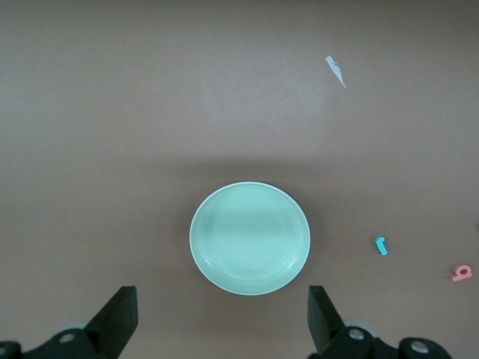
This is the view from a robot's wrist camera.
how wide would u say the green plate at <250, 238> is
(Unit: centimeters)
19.7cm
